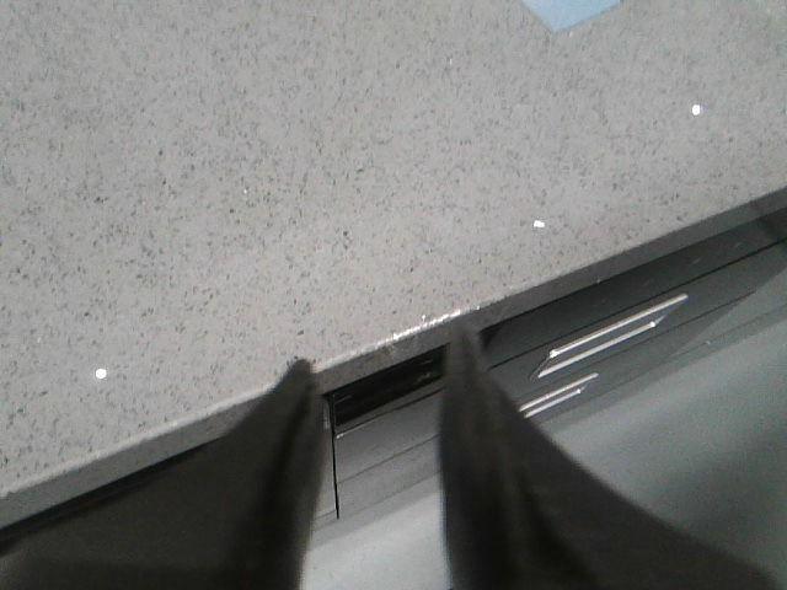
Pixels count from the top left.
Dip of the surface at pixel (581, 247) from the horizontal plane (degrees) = 0 deg
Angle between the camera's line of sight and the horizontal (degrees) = 65 deg
